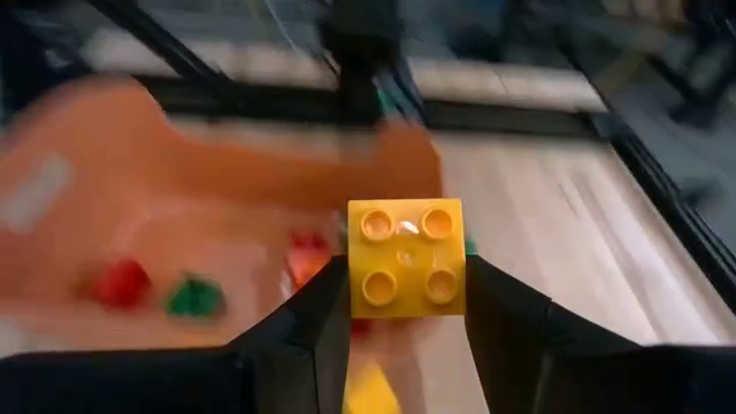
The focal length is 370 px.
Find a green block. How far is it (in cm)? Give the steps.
Position in the image: (198, 299)
Edges: (176, 290), (220, 311)
Apparent span = √((220 - 176)² + (311 - 290)²) = 49 px
Physical span ≈ 3.6 cm
Depth = focal length · physical span / apparent span = 370 · 3.6 / 49 = 27.2 cm
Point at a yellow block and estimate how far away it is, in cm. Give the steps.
Position in the image: (405, 231)
Edges: (405, 200), (408, 317)
Apparent span = √((408 - 405)² + (317 - 200)²) = 117 px
Physical span ≈ 3.1 cm
Depth = focal length · physical span / apparent span = 370 · 3.1 / 117 = 9.8 cm
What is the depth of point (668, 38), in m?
2.927
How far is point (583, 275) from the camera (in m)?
0.367
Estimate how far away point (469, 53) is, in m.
2.481
